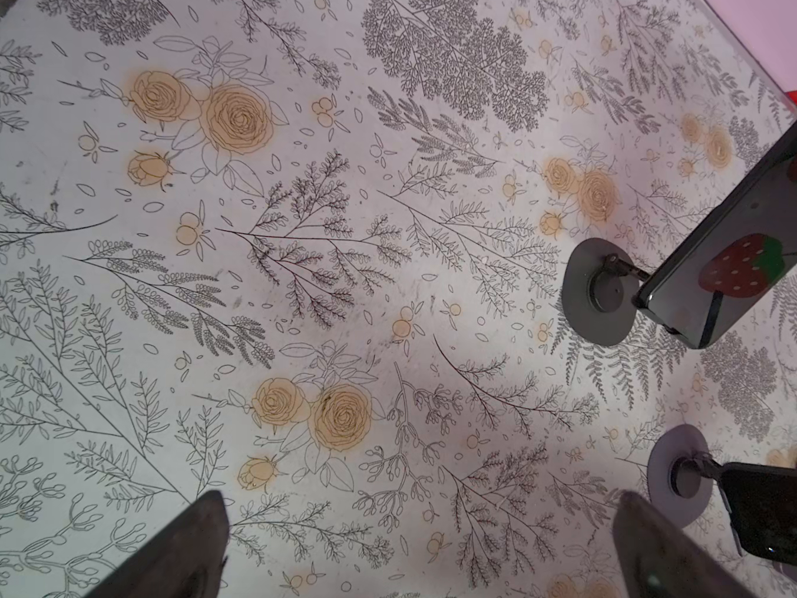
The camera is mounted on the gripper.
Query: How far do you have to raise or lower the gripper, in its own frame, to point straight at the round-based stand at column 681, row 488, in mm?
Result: Go 218 millimetres down.
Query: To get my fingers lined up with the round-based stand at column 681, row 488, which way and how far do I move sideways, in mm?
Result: From here, 223 millimetres to the right.
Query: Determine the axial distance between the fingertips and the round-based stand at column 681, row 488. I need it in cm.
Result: Around 16.9 centimetres to go.
